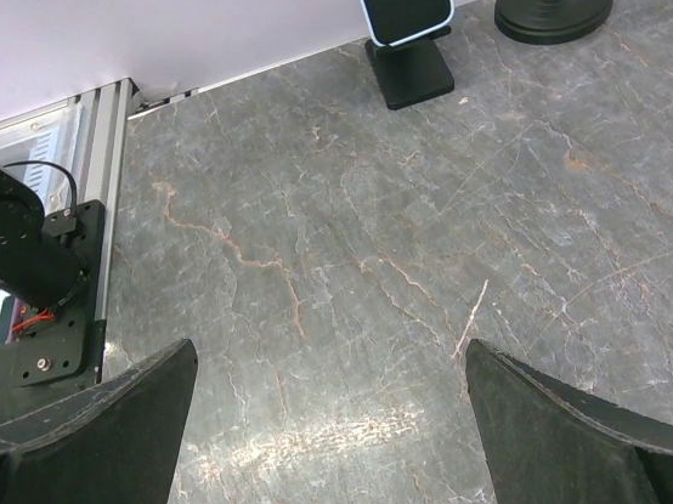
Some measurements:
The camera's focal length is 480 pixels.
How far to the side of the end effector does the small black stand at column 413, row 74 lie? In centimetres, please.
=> Probably 8.3 centimetres right.
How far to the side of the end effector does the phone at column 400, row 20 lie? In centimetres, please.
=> Probably 6.2 centimetres right.
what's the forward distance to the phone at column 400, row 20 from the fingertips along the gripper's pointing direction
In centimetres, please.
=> The phone at column 400, row 20 is 37.7 centimetres ahead.
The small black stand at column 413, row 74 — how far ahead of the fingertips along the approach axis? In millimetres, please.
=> Around 394 millimetres forward.
